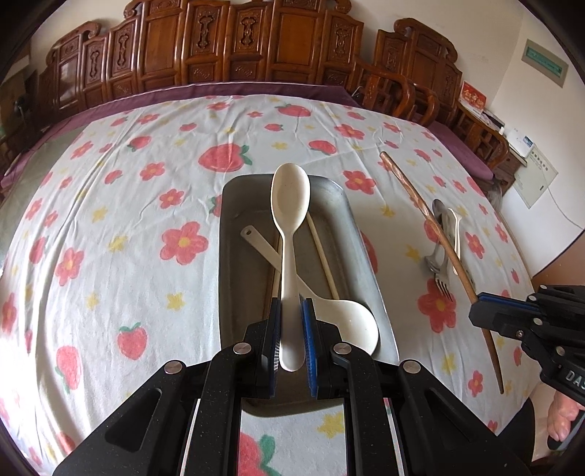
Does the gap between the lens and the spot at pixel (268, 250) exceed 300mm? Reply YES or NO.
NO.
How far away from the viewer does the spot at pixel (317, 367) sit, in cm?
Estimated at 7.4cm.
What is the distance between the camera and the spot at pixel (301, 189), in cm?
Approximately 17.6cm.
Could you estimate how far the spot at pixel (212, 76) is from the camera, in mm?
About 841mm from the camera.
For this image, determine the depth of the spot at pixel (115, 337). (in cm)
About 15.3cm.
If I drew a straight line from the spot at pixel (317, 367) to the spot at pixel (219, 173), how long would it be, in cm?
Looks like 28.6cm.
